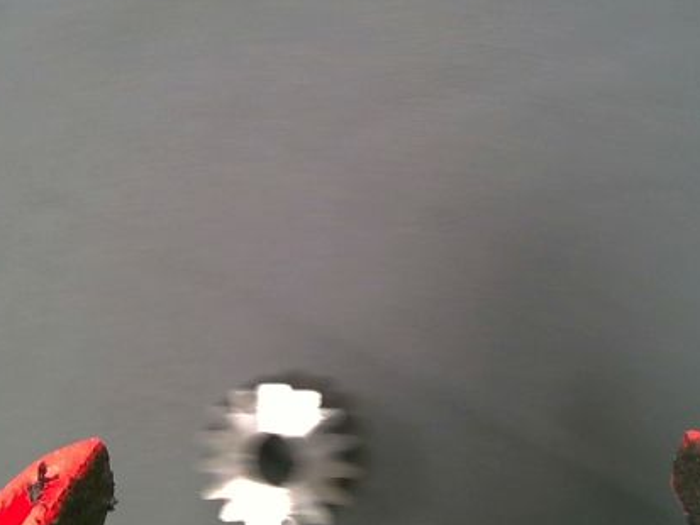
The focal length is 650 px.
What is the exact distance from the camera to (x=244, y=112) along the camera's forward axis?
20.3cm

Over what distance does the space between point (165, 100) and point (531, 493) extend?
0.163 meters

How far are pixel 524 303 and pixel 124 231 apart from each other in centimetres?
12.2

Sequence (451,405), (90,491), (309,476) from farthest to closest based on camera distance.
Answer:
(451,405) → (309,476) → (90,491)

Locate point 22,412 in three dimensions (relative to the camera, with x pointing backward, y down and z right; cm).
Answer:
(-19.6, 4.6, -10.1)

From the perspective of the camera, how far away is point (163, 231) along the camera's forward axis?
198 millimetres

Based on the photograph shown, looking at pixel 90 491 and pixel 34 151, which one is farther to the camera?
pixel 34 151

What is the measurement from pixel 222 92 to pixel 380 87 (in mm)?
49

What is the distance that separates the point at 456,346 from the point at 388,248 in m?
0.035

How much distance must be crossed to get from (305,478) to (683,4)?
0.182 meters

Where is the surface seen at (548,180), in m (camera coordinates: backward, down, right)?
(-0.196, -0.024, 0.059)

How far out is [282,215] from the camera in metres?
0.198

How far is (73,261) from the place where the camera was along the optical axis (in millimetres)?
197

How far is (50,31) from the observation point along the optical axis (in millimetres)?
210

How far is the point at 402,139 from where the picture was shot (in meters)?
0.201

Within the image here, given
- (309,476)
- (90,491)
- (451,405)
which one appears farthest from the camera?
(451,405)

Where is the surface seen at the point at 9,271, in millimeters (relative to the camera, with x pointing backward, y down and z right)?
(-198, 3, -105)

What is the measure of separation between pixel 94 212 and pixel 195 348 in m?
0.052

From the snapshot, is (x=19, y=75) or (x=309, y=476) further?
(x=19, y=75)

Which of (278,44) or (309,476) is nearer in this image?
(309,476)

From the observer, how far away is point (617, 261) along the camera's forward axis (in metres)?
0.192

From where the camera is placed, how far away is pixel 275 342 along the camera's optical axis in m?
0.193

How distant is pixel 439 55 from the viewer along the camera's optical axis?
0.204m
